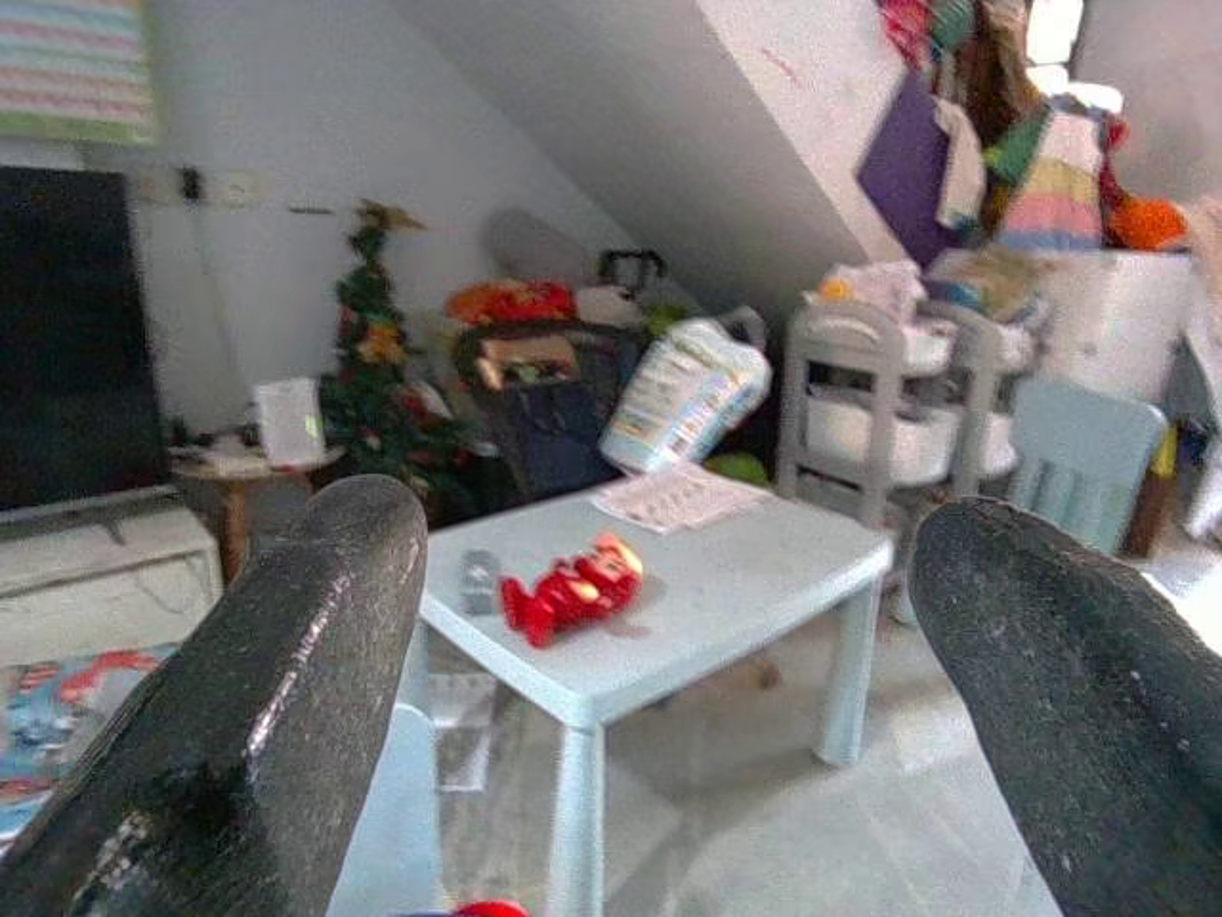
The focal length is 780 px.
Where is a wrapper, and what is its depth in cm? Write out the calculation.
Position in the image: (569, 589)
Endpoints: (506, 621), (640, 562)
Span in the image = √((640 - 506)² + (621 - 562)²) = 146 px
Actual span ≈ 18.6 cm
Distance from the camera = focal length · actual span / span in the image = 780 · 18.6 / 146 = 99.4 cm
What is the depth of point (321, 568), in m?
0.07
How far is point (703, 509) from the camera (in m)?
1.35
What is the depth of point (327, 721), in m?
0.07
